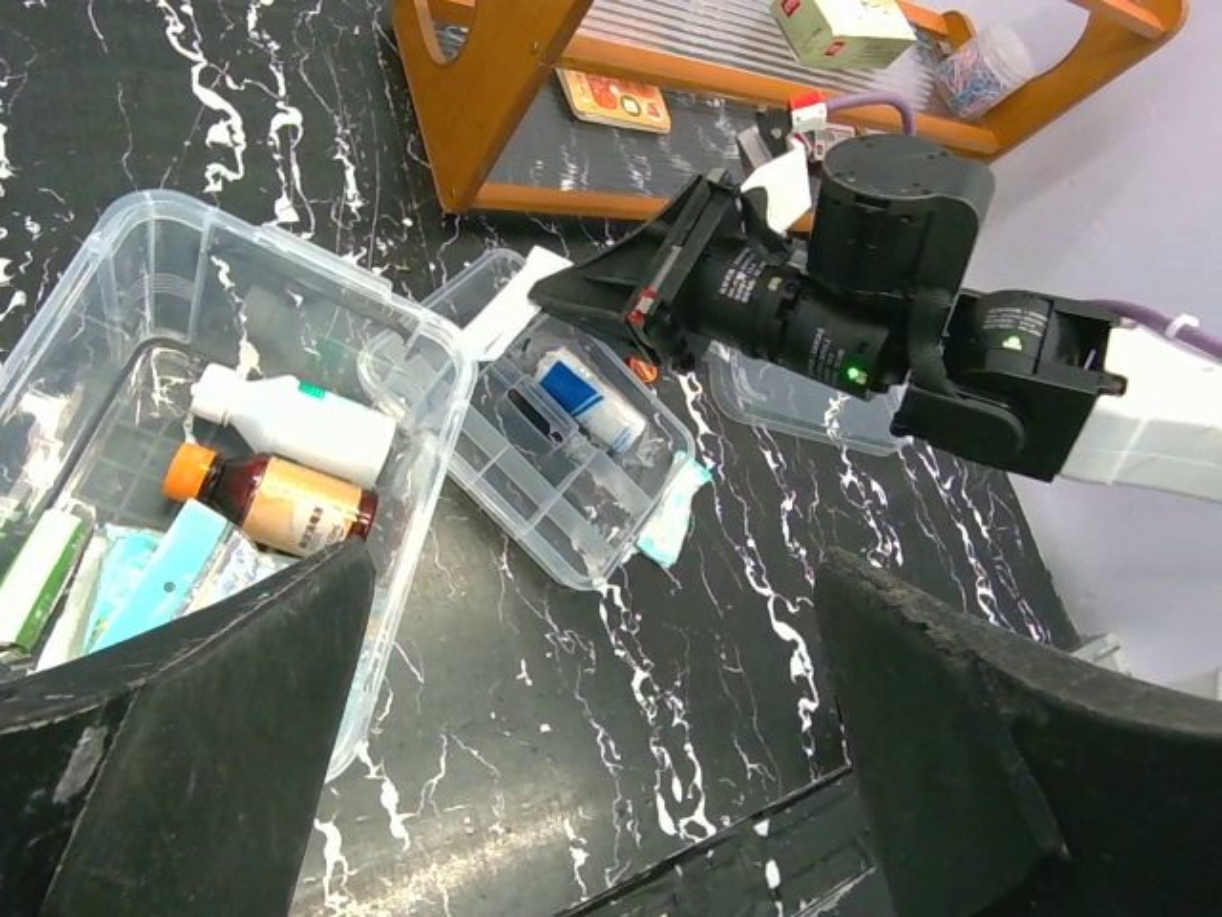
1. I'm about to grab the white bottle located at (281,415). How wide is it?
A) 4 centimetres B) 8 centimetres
A)
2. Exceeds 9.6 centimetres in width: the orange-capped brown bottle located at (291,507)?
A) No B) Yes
A)
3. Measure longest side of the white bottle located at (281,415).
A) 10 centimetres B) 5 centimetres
A)
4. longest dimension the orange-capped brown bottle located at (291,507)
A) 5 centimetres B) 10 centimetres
B)
